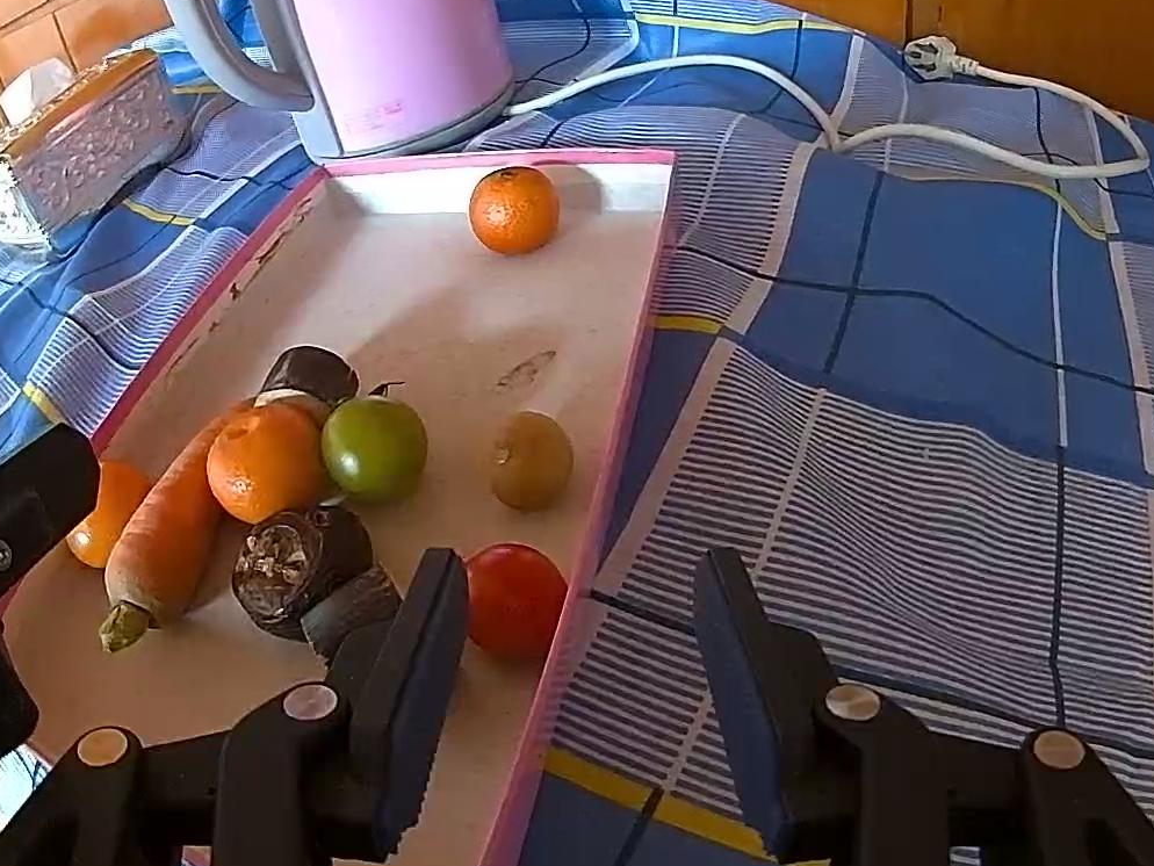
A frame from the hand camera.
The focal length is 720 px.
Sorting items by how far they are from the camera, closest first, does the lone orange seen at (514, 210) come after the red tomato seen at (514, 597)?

yes

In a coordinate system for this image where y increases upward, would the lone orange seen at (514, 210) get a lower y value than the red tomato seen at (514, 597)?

no

